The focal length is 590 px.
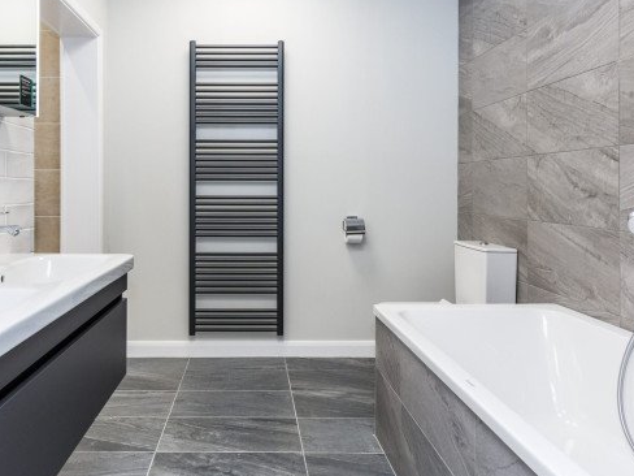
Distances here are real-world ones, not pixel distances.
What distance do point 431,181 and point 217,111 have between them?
1.43 metres

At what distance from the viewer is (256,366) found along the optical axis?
3577 millimetres

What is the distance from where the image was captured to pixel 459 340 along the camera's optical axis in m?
2.54

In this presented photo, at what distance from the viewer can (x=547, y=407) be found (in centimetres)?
235

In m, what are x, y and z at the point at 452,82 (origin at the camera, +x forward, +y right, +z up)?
(3.90, 0.83, 0.98)

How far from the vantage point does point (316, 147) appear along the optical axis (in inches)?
149

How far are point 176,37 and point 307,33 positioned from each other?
0.83 metres

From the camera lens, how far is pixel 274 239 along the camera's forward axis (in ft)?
12.2

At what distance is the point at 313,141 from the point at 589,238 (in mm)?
1778

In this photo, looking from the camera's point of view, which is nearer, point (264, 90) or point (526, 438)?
point (526, 438)

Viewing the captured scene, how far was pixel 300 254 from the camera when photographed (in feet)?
12.3

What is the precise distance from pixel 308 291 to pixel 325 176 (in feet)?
2.44

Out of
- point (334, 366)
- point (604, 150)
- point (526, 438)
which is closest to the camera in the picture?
point (526, 438)

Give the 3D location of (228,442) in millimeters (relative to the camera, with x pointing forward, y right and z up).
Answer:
(2451, -381, -874)

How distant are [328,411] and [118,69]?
241 centimetres

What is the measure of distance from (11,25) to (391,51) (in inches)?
96.7

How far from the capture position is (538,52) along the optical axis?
292cm

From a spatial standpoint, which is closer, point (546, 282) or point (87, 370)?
point (87, 370)

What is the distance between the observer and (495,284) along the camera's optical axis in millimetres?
3086

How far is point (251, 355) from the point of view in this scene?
148 inches

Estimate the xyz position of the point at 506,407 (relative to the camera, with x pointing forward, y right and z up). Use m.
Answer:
(1.42, 0.43, -0.39)

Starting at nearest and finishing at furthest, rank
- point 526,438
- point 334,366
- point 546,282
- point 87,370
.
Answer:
1. point 526,438
2. point 87,370
3. point 546,282
4. point 334,366

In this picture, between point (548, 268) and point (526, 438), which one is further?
point (548, 268)
